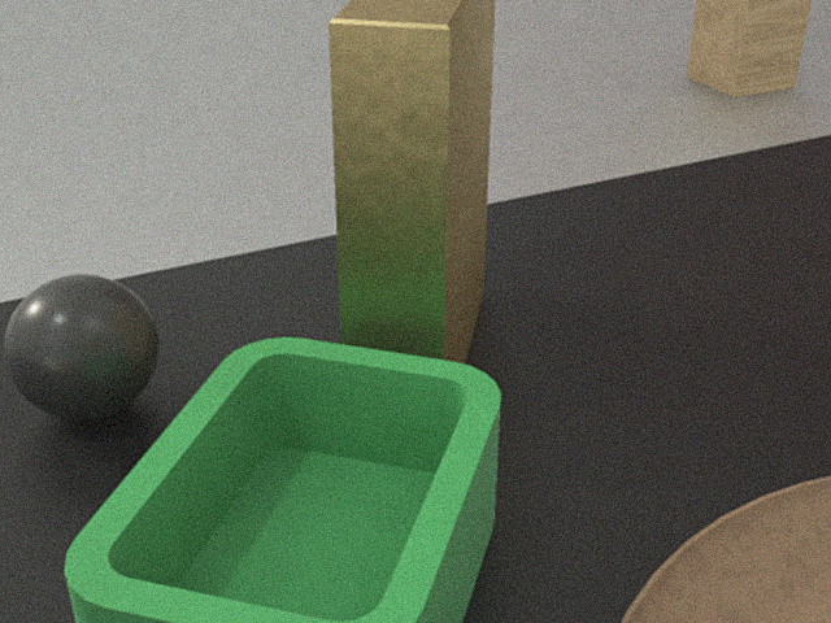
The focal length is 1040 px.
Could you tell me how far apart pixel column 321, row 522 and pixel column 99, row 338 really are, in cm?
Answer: 7.7 centimetres.
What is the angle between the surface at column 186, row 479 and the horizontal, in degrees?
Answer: 90 deg.
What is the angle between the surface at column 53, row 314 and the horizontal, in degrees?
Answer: 35 deg.
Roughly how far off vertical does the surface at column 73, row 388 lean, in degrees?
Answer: 1 deg.
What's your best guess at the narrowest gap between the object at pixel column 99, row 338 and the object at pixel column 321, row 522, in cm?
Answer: 3.4 centimetres.
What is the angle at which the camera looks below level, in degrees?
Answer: 30 deg.
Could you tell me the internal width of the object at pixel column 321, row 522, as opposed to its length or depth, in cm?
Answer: 5.3 centimetres.
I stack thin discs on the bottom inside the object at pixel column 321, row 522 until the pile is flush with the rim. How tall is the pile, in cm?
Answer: 2.9 centimetres.
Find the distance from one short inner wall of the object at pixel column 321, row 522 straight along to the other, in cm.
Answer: 7.8 centimetres.
